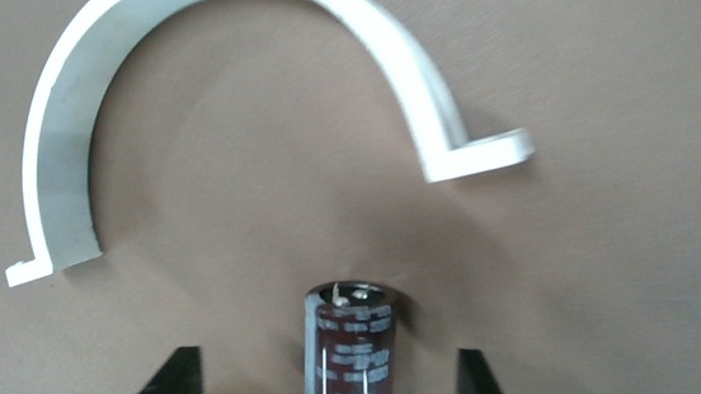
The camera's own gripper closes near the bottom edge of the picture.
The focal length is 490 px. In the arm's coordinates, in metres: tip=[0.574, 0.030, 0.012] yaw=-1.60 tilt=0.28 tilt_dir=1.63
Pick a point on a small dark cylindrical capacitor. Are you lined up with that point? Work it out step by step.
Small dark cylindrical capacitor: pixel (348, 313)
Spot straight below the gripper: (328, 380)
Offset right in the picture ≈ 0.010 m
Offset up in the picture ≈ 0.027 m
Picture right, in the arm's axes = (cos(yaw), sin(yaw)) = (cos(-1.60), sin(-1.60)) = (-0.029, -1.000)
Picture up, in the arm's axes = (-sin(yaw), cos(yaw)) = (1.000, -0.029)
Move = offset right × picture right + offset up × picture up = 0.010 × (-0.029, -1.000) + 0.027 × (1.000, -0.029) = (0.027, -0.011) m
Goal = tip + move = (0.574, 0.030) + (0.027, -0.011) = (0.601, 0.019) m
Length of the move = √(0.027² + (-0.011)²) = 0.029 m
Lined up (within 0.02 m)? 0.029 ≥ 0.02, so no
